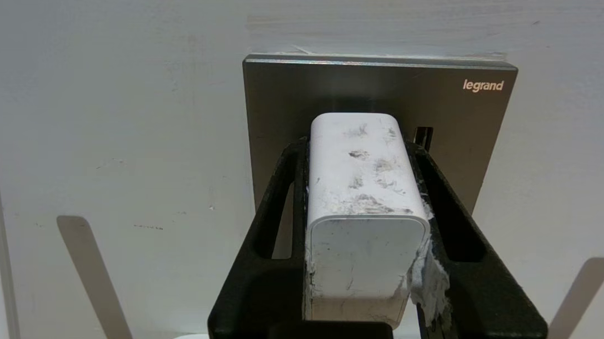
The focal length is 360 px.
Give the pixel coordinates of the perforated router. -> I can't spot any perforated router.
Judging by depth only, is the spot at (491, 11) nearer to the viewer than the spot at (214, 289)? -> Yes.
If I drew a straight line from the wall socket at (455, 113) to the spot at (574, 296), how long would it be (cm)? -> 12.5 centimetres.
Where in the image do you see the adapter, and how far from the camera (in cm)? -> (363, 213), 8.3 centimetres
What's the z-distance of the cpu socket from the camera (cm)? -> I can't see the cpu socket here.
